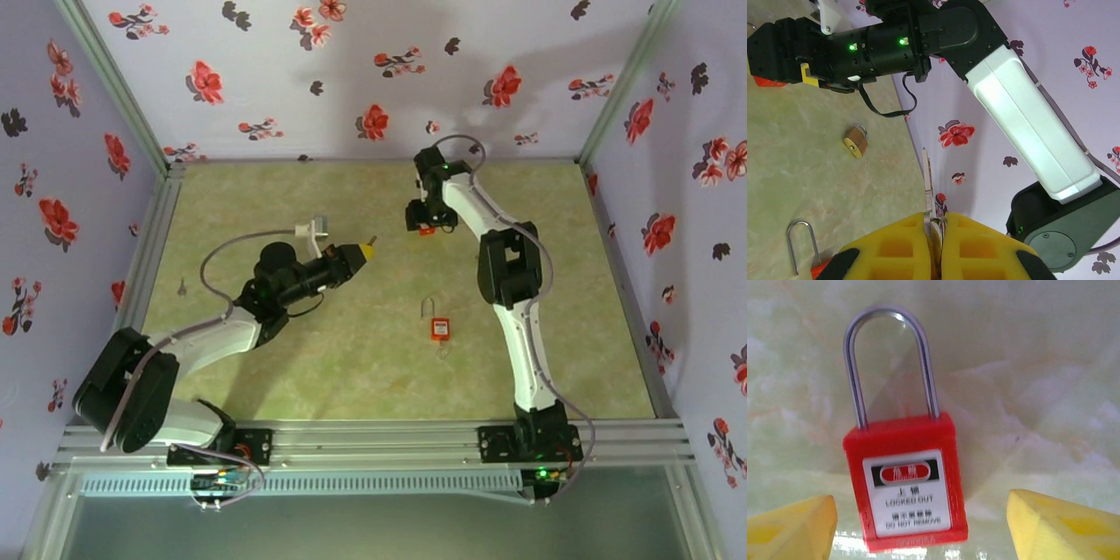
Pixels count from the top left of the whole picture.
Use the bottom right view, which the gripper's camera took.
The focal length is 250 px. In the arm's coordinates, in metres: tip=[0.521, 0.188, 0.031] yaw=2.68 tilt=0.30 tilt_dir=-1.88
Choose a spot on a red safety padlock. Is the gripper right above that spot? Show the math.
Red safety padlock: pixel (906, 492)
Spot straight below the gripper: (920, 504)
Offset right in the image: about -0.005 m
Offset up in the image: about 0.008 m
Image right, in the arm's axes = (cos(yaw), sin(yaw)) = (cos(2.68), sin(2.68)) = (-0.895, 0.445)
Image up, in the arm's axes = (-sin(yaw), cos(yaw)) = (-0.445, -0.895)
Move = offset right * image right + offset up * image up = -0.005 * (-0.895, 0.445) + 0.008 * (-0.445, -0.895) = (0.001, -0.009) m
Target = tip + move = (0.521, 0.188) + (0.001, -0.009) = (0.522, 0.179) m
Distance to move = sqrt(0.001^2 + (-0.009)^2) = 0.009 m
Lined up (within 0.02 m)? 0.009 < 0.02, so yes
